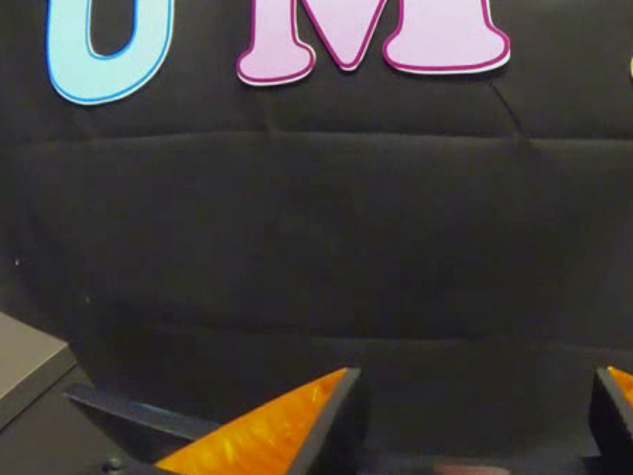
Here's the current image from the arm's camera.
Query: Order the spot at pixel column 595, row 89 and the spot at pixel column 232, row 327 by distance to the camera: which is closest?
Result: the spot at pixel column 595, row 89
Query: Need the closer of the spot at pixel column 392, row 228 and the spot at pixel column 458, row 396 to the camera.
Result: the spot at pixel column 392, row 228
Query: So how far away from us is the spot at pixel column 146, row 200 in this picture? [centimeters]
Result: 71.5 centimeters
Query: What is the distance between the camera and the spot at pixel column 167, row 91? [centimeters]
Result: 62.3 centimeters
Query: Is it more than 30 centimeters from the camera to the spot at pixel column 474, row 298? Answer yes or no.
Result: yes
Query: Q: distance between the spot at pixel column 146, row 200 and the spot at pixel column 595, row 89? [centimeters]
Result: 67.9 centimeters
